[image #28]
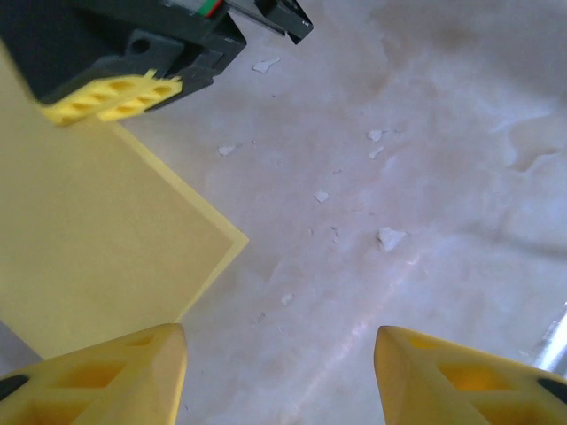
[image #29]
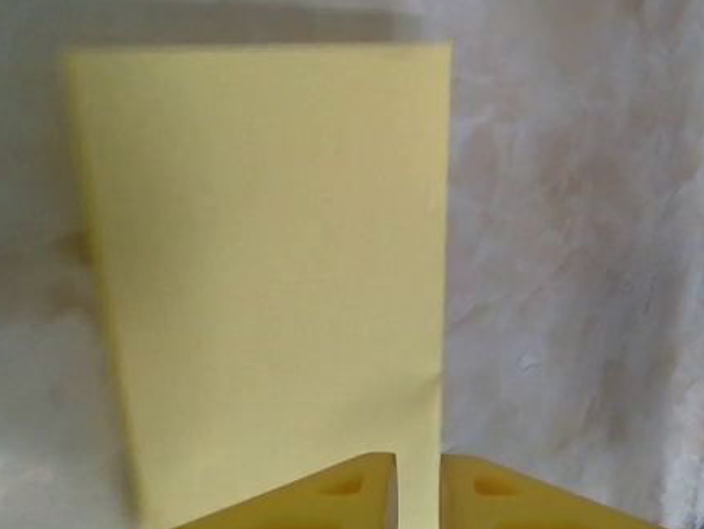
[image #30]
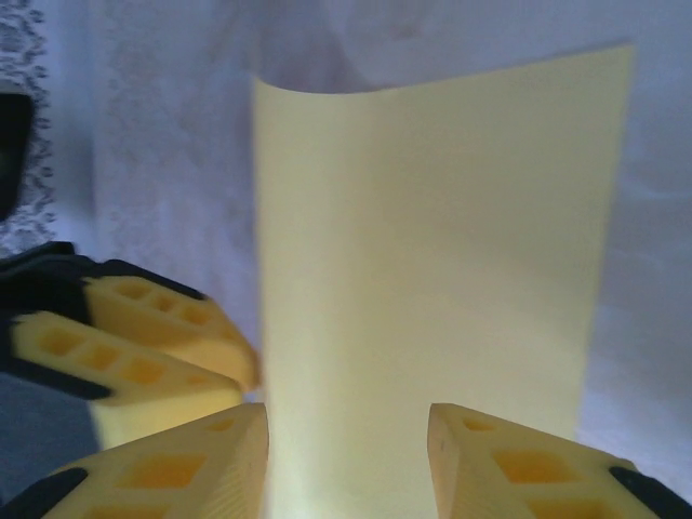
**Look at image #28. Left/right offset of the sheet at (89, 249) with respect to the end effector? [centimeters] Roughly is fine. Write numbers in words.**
eight centimetres to the left

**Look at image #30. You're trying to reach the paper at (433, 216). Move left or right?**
right

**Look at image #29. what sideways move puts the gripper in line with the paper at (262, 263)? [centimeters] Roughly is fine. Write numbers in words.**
four centimetres to the left

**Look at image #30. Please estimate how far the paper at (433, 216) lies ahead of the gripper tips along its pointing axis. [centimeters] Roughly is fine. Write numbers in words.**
six centimetres

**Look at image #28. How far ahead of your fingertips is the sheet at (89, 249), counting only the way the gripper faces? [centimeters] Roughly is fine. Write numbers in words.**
six centimetres

